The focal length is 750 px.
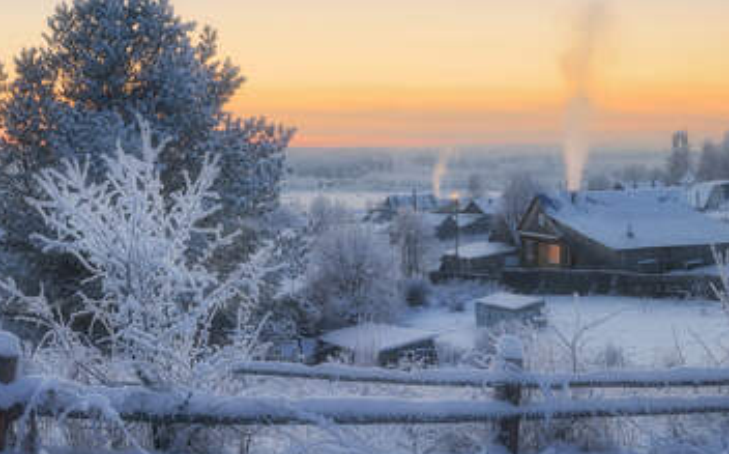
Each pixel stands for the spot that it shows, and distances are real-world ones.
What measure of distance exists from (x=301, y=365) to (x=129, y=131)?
30.3 ft

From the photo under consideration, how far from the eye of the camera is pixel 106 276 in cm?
515

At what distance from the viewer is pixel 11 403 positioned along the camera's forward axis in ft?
12.5

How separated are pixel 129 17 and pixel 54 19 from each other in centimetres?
148

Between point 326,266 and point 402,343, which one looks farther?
point 326,266

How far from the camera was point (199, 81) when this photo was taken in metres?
14.8

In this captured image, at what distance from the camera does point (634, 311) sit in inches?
1131

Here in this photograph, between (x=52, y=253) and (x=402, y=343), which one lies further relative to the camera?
(x=402, y=343)

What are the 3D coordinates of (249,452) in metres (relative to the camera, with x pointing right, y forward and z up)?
(-0.75, 4.72, -1.47)

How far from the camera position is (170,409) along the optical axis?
167 inches

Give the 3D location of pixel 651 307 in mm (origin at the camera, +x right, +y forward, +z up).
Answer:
(10989, 29656, -3164)

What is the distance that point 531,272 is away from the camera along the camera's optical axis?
36.2 meters

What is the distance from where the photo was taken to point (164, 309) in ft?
17.2

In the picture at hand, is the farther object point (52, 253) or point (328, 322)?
point (328, 322)

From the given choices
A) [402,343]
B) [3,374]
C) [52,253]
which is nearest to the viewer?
[3,374]

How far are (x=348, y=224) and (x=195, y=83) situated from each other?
23.4 m

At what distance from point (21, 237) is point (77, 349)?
976cm

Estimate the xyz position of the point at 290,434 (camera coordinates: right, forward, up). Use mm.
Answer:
(-457, 4531, -1285)

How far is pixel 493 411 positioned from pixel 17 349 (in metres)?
3.05

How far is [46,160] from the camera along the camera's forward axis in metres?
14.3

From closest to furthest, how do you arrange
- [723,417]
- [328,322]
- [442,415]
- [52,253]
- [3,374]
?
[3,374]
[442,415]
[723,417]
[52,253]
[328,322]

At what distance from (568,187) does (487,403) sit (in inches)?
1795

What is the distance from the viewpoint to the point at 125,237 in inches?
197
